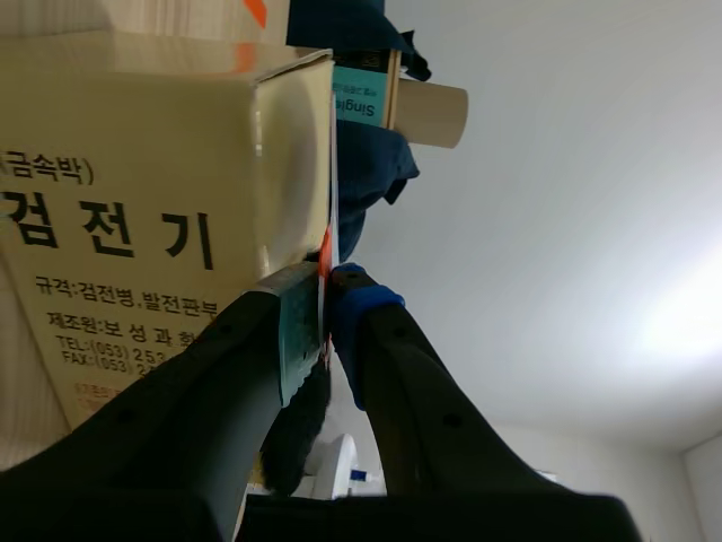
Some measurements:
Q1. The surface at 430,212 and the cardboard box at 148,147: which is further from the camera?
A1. The surface at 430,212

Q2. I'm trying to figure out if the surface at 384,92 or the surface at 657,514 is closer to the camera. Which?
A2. The surface at 384,92

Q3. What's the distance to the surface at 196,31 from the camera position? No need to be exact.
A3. 0.29 m

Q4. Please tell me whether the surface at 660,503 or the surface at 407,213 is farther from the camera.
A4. The surface at 660,503

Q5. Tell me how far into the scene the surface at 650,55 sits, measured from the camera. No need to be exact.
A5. 0.88 m

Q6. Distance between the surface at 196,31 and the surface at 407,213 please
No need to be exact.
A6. 1.06 m

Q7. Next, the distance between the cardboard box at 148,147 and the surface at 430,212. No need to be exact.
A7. 1.21 m

